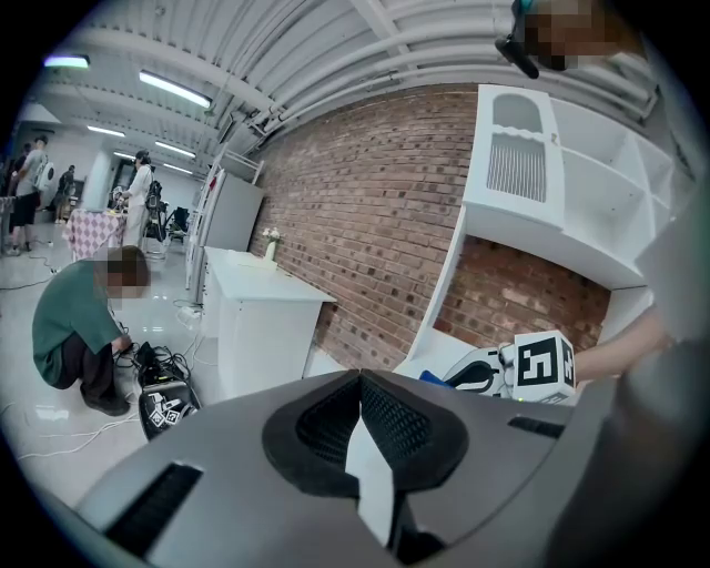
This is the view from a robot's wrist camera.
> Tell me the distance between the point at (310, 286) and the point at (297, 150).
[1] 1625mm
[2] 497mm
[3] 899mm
[1] 1625mm
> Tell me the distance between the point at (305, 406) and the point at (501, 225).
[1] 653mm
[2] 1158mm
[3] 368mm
[1] 653mm
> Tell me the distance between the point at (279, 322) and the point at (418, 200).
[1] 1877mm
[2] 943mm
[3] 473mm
[2] 943mm
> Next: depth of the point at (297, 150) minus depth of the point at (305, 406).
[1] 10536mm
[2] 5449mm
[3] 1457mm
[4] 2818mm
[3] 1457mm
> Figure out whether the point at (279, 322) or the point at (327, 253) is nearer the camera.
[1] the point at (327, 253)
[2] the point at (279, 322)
[2] the point at (279, 322)
